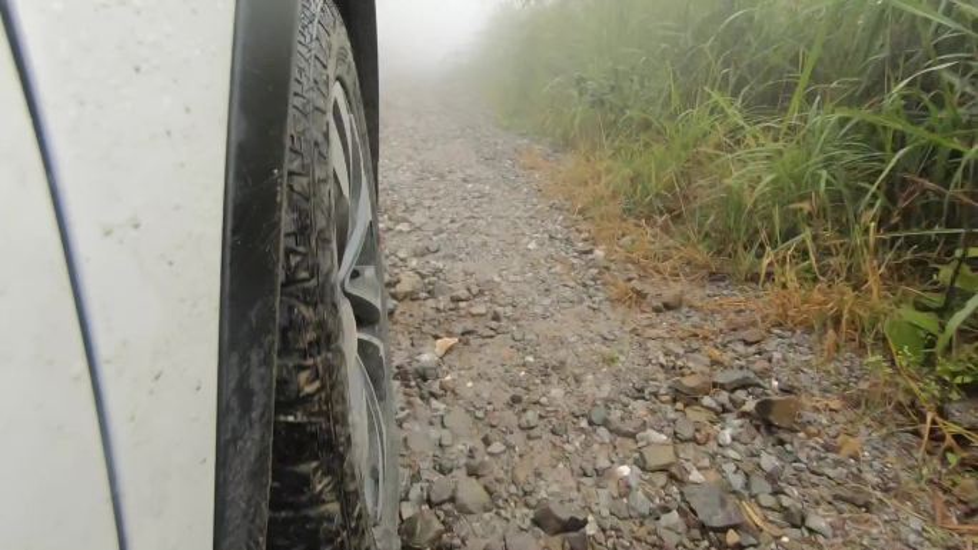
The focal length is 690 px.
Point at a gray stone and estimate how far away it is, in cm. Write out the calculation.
Pixel: (714, 506)
Edges: (684, 487), (741, 523)
Span in pixels = √((741 - 684)² + (523 - 487)²) = 67 px
Actual span ≈ 7.6 cm
Depth = focal length × actual span / span in pixels = 690 × 7.6 / 67 = 78.3 cm
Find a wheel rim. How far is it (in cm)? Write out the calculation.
Pixel: (359, 300)
Edges: (338, 82), (376, 519)
Span in pixels = √((376 - 338)² + (519 - 82)²) = 439 px
Actual span ≈ 45.1 cm
Depth = focal length × actual span / span in pixels = 690 × 45.1 / 439 = 70.9 cm
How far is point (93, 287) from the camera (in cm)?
35.5
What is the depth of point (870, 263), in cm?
103.8
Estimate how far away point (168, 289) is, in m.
0.386
